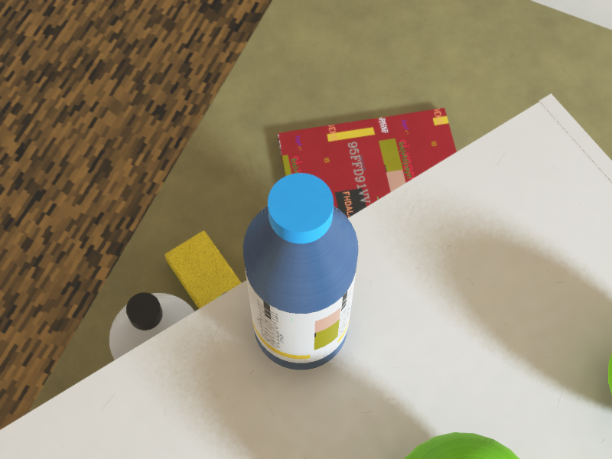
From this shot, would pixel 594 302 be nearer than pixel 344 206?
Yes

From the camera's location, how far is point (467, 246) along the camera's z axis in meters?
0.616

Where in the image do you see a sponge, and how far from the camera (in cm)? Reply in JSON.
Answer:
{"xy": [201, 269], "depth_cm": 115.9}

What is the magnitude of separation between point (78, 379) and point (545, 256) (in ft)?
2.259

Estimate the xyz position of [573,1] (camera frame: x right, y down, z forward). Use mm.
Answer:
(370, -316, 1329)

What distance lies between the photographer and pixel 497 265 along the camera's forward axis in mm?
611

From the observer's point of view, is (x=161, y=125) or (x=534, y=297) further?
(x=161, y=125)

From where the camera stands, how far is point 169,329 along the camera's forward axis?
0.592 metres

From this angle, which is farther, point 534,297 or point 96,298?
point 96,298

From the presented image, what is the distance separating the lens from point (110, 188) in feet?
6.567

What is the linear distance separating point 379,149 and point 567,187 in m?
0.620

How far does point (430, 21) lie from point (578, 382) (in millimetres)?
860

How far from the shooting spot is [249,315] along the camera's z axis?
23.47 inches

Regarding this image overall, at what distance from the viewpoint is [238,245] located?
47.46 inches

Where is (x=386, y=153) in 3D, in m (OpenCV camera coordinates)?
(0.104, -0.099, 1.242)

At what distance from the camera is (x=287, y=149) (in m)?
1.244

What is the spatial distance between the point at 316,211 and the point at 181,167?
0.836 meters

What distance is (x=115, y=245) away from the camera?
1.948 metres
